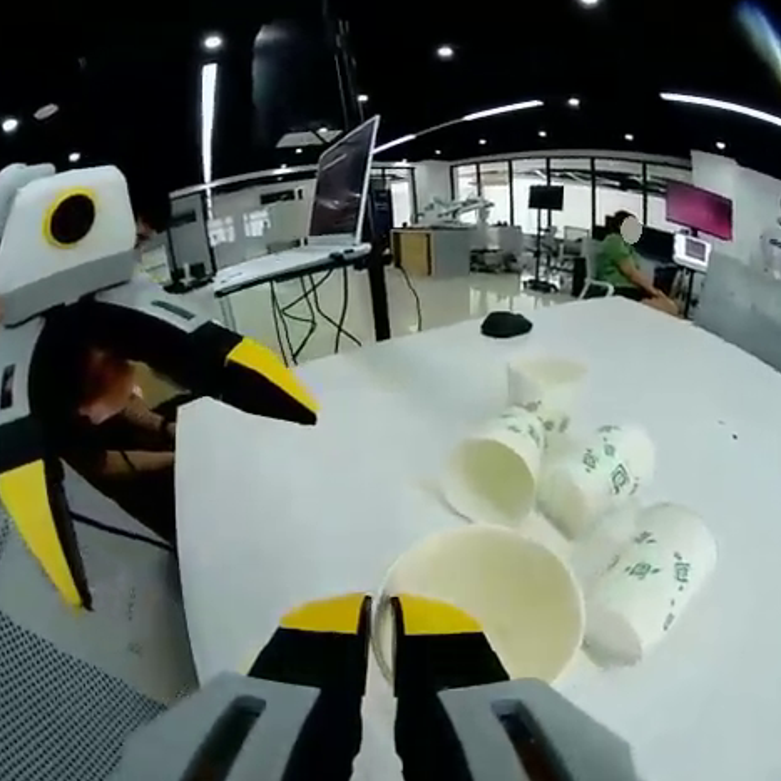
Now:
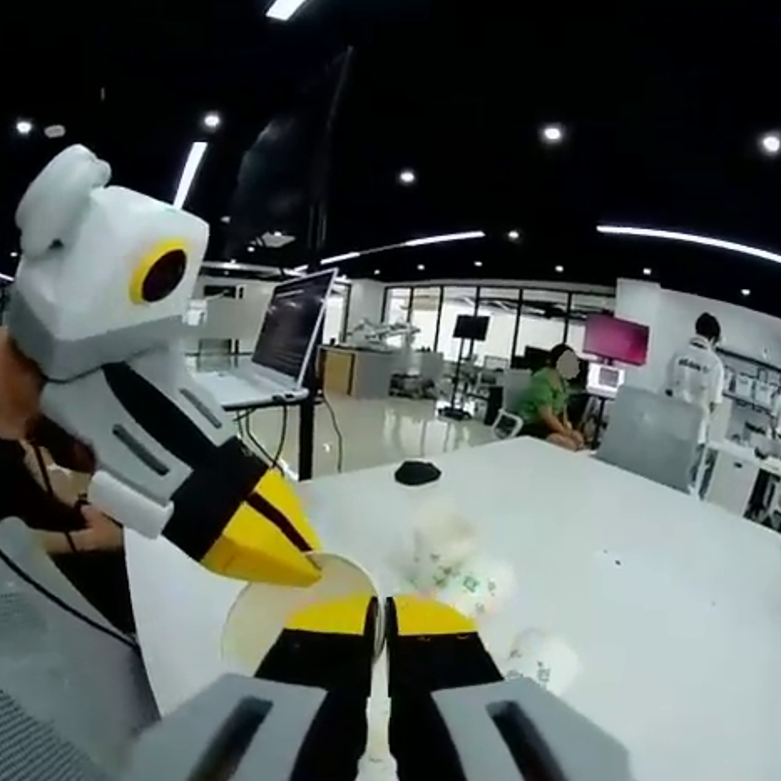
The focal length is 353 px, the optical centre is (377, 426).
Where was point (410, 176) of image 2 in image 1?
[448, 51]
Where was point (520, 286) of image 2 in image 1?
[591, 156]
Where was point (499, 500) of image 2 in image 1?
[600, 355]
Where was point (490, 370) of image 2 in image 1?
[572, 241]
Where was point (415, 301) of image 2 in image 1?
[483, 178]
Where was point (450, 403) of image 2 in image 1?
[535, 276]
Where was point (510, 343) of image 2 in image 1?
[589, 214]
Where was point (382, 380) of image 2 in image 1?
[461, 257]
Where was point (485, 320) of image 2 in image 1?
[559, 189]
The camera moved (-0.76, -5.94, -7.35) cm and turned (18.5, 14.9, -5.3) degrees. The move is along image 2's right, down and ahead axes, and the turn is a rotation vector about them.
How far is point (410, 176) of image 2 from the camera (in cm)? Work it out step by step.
In image 1: (448, 51)
Lens distortion: too large to triangulate
Estimated depth ≈ 297.6 cm
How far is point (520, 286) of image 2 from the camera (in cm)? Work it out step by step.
In image 1: (591, 156)
Lens distortion: too large to triangulate
Estimated depth ≈ 504.2 cm
